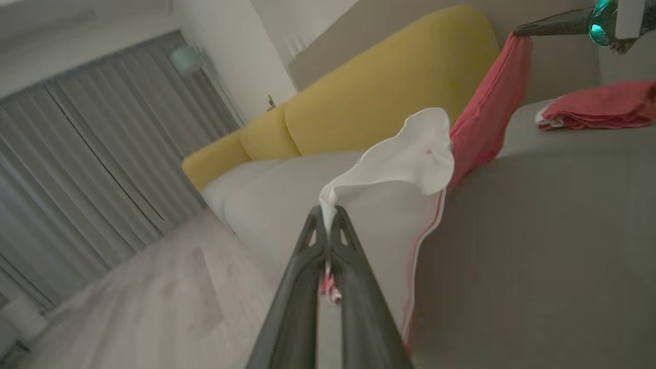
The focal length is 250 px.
Prompt: Find the real distance, not the image one, between the spot at <94, 274> and the spot at <80, 201>.
a) 85 centimeters
b) 125 centimeters
Response: a

Prompt: Does the camera see the spot at <168, 72> from a shorter distance than the spot at <457, 209>?
a) No
b) Yes
Response: a

Prompt: please estimate depth for the spot at <94, 274>
a) 174 centimeters
b) 274 centimeters
Response: b

Prompt: What is the distance between the camera and the spot at <145, 255>?
a) 263 centimeters
b) 1274 centimeters
c) 579 centimeters
Response: a

Prompt: how far apart the spot at <69, 64> and the spot at <168, 72>
a) 204 centimeters
b) 138 centimeters
c) 94 centimeters
Response: c

Prompt: Give the 3D distance separating the spot at <145, 255> and the spot at <457, 209>.
a) 148 centimeters
b) 32 centimeters
c) 318 centimeters
d) 69 centimeters
Response: c

